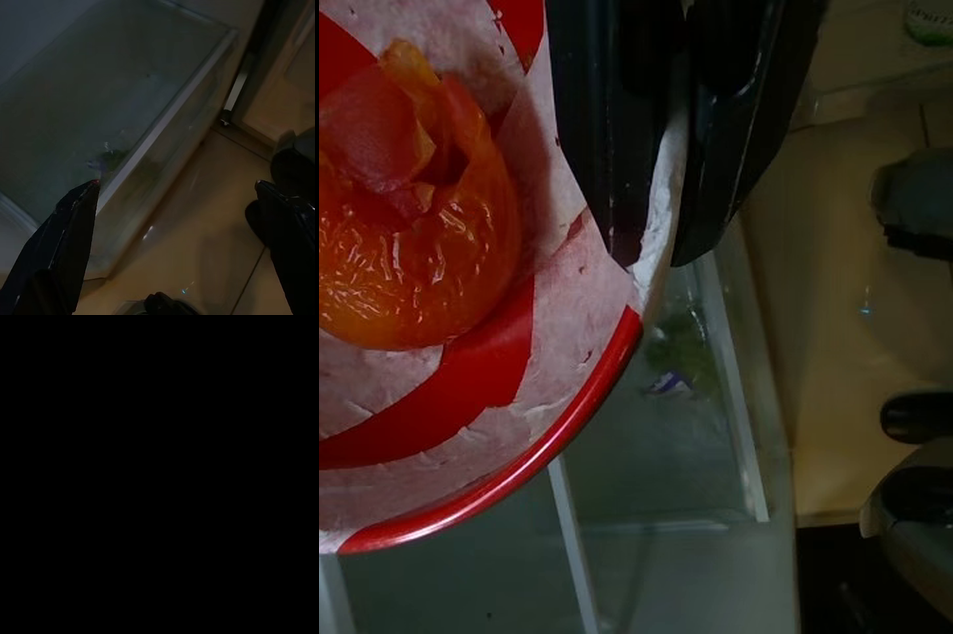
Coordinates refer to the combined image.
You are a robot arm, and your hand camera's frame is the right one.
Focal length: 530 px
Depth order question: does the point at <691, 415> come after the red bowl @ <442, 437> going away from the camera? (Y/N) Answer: Y
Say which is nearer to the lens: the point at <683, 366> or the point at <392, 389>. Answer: point at <392, 389>
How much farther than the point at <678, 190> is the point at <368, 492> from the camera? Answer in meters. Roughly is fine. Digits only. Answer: 0.03
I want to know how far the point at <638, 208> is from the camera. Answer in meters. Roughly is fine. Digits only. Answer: 0.07
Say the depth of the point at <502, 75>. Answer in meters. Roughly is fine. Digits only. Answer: 0.15
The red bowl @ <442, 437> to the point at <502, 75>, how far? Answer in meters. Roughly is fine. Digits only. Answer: 0.10
